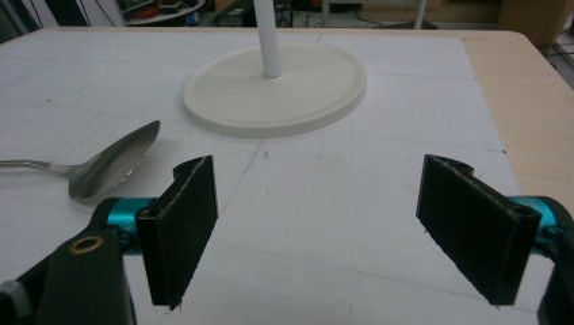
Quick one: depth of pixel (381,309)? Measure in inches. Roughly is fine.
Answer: 6
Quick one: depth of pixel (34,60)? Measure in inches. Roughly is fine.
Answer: 19
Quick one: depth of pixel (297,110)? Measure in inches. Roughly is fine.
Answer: 11
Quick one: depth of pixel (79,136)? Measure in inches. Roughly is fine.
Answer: 12
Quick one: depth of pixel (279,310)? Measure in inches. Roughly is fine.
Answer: 6
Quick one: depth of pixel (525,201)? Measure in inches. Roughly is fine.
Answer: 3
